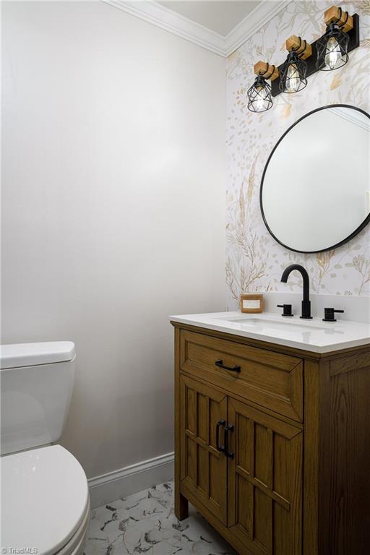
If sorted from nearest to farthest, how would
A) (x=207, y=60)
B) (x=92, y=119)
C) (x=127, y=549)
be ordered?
(x=127, y=549) → (x=92, y=119) → (x=207, y=60)

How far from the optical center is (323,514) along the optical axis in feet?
2.89

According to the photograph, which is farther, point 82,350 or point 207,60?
point 207,60

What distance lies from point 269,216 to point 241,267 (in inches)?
13.8

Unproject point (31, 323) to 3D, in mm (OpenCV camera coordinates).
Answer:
(-667, 199, 1440)

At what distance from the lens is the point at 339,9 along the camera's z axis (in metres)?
1.24

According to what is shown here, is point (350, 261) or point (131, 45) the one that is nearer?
point (350, 261)

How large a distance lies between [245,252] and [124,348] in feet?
2.76

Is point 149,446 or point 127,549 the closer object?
point 127,549

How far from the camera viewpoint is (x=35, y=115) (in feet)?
4.76

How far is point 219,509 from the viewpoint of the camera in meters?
1.23

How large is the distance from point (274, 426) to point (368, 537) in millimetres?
474

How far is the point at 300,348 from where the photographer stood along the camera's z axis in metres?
0.88

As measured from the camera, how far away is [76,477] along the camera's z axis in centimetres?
102

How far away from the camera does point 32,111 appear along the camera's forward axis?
145 centimetres

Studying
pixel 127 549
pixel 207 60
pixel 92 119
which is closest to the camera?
pixel 127 549

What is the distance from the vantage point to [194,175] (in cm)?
193

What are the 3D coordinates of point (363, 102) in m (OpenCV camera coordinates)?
(0.69, -0.67, 1.27)

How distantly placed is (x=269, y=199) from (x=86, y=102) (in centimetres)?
101

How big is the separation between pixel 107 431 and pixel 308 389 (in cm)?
113

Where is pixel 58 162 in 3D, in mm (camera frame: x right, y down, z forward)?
(-574, -521, 1509)

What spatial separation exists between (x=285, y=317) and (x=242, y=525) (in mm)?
799

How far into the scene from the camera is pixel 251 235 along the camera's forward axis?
1839 millimetres
